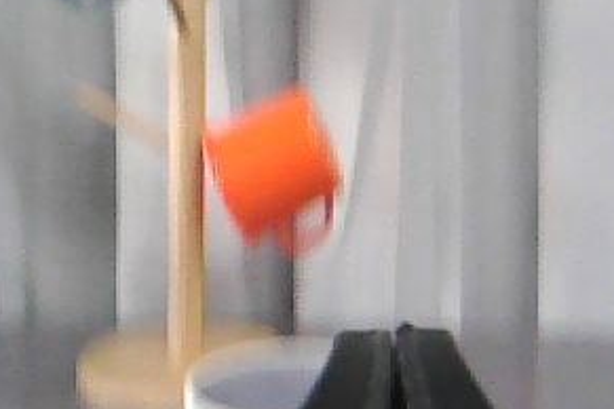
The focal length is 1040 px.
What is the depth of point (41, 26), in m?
0.78
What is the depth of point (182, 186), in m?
0.65
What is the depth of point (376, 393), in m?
0.10
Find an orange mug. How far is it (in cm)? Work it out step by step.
Location: (273, 163)
Edges: (224, 201), (332, 154)
Size in pixels = sqrt((332 - 224)**2 + (201 - 154)**2) = 118 px
True size ~ 7.1 cm
Depth = focal length * true size / size in pixels = 1040 * 7.1 / 118 = 62.6 cm
